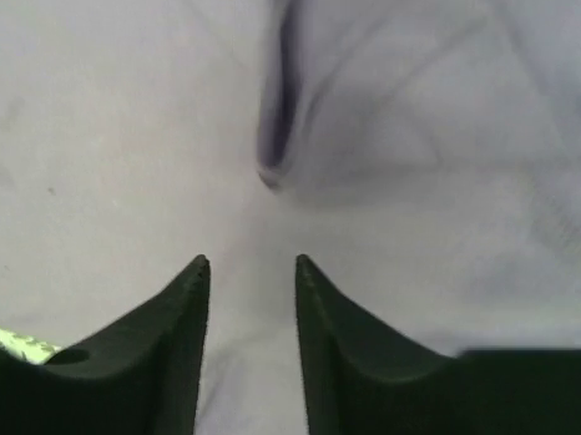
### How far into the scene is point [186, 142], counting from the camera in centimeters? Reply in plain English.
Its depth is about 19.3 cm.

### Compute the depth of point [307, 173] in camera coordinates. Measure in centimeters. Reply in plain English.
I'd say 18.5 cm.

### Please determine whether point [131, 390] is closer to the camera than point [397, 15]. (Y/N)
Y

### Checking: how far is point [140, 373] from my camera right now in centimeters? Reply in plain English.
Around 6.5 cm.

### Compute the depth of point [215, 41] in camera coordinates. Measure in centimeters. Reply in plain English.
Point [215, 41] sits about 16.8 cm away.

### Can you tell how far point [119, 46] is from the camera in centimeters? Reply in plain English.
Looks like 18.0 cm.

